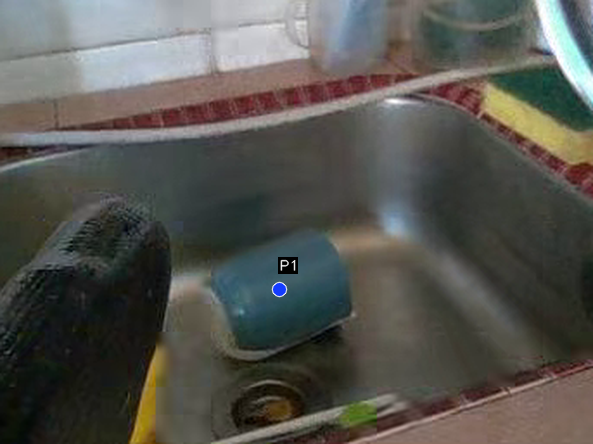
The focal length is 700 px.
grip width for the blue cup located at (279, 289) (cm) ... 9.2
